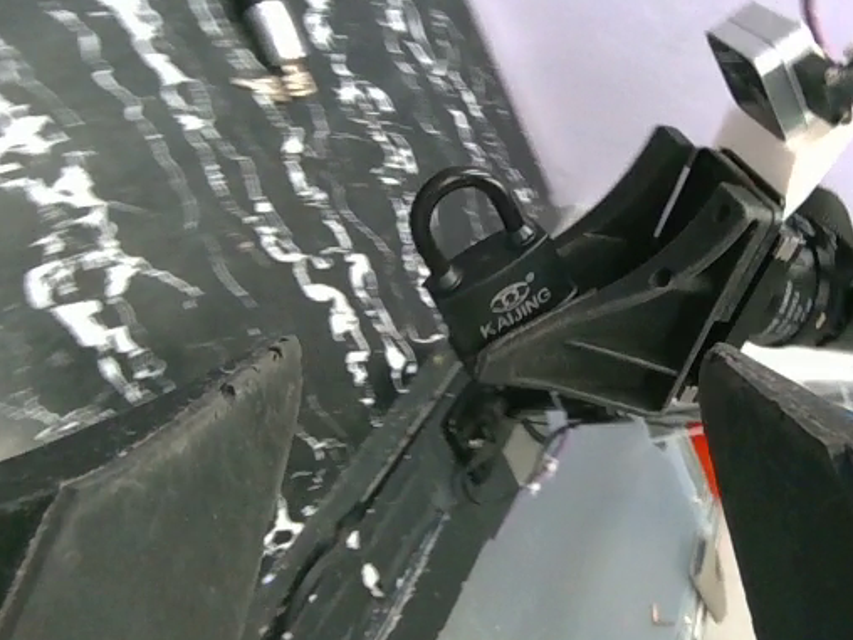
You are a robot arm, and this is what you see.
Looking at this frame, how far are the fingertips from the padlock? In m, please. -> Estimated at 0.135m.
